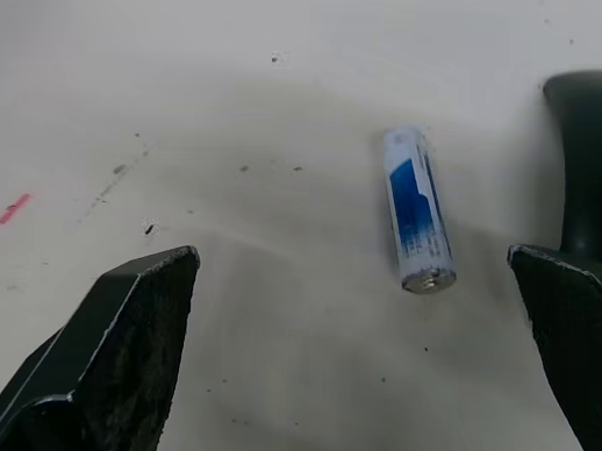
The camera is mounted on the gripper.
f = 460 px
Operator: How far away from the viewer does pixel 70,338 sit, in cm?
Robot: 6.2
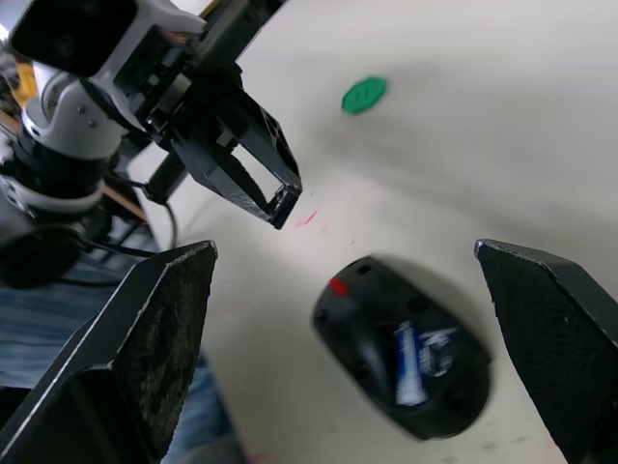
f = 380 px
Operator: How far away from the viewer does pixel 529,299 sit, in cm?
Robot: 7.8
